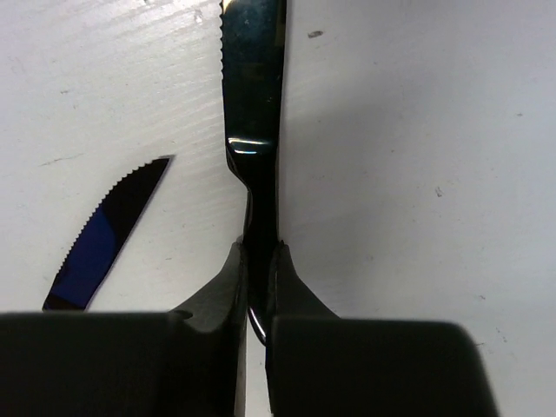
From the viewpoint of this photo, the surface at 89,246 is 5.8in away.
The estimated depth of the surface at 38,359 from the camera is 1.2in.
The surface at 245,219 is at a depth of 5.4in.
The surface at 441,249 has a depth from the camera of 5.7in.
